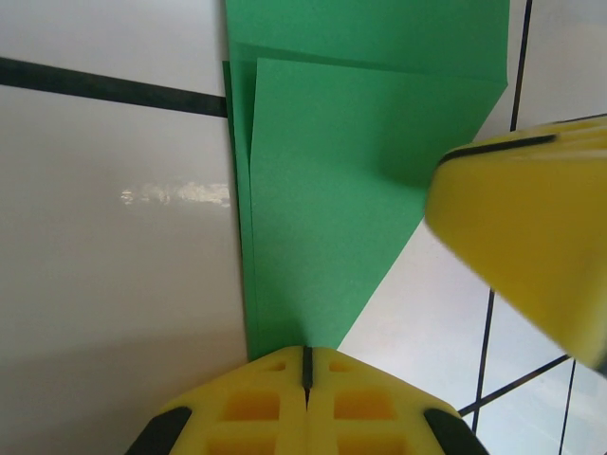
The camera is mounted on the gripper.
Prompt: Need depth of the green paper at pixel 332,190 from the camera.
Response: roughly 3.6 inches

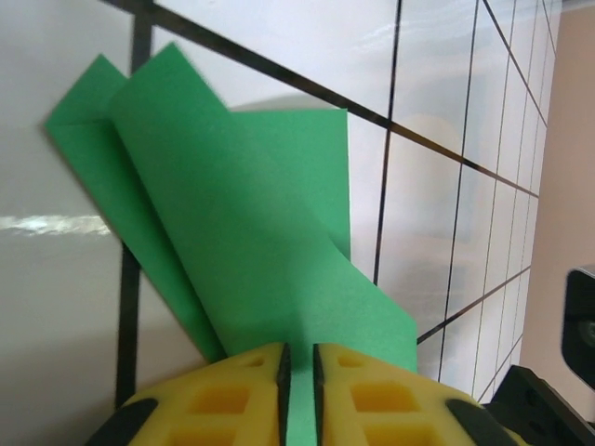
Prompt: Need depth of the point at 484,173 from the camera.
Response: roughly 10.5 inches

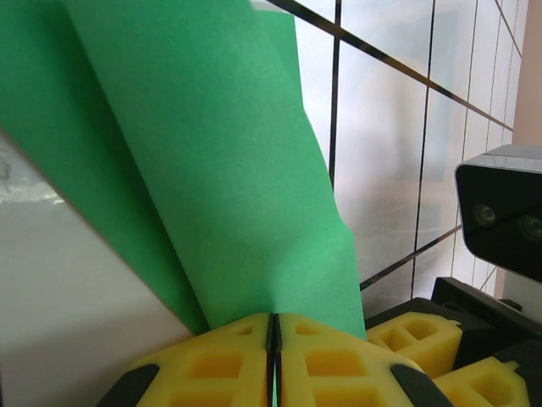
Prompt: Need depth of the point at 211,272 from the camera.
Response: roughly 3.1 inches

